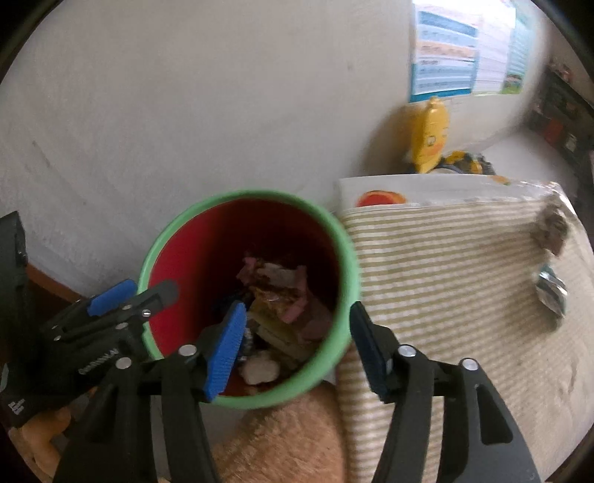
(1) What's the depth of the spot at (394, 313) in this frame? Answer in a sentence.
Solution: The camera is separated from the spot at (394, 313) by 7.7 in.
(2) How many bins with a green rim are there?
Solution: There is one bin with a green rim.
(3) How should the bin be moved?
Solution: Grip it firmly by the rim and keep it upright so nothing spills out.
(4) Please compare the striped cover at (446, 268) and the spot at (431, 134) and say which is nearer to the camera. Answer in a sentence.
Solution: Looking at the striped cover at (446, 268) and the spot at (431, 134), the camera sits closer to the striped cover.
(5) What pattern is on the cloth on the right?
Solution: Striped
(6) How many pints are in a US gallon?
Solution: Eight pints
